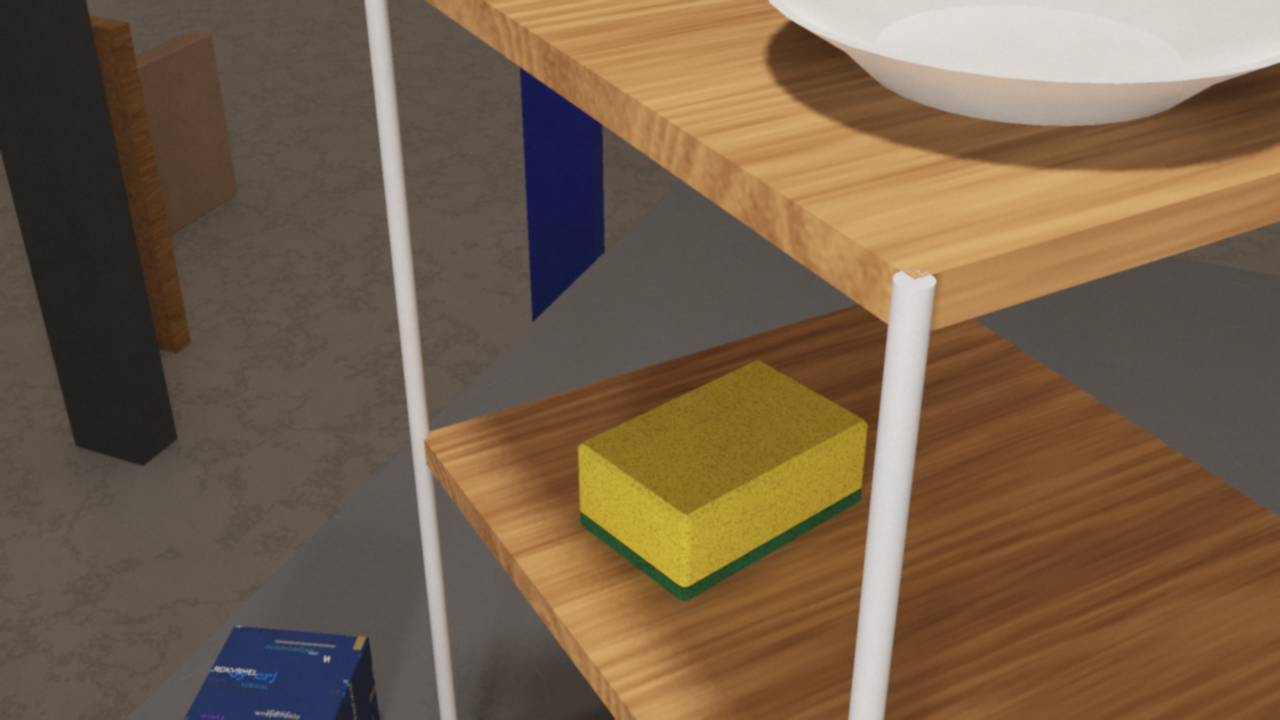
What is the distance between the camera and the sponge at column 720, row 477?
approximately 21.0 in
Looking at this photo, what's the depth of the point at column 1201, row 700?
approximately 19.3 in
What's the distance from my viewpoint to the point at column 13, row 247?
approximately 133.5 in
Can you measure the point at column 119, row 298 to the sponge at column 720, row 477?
approximately 84.8 in
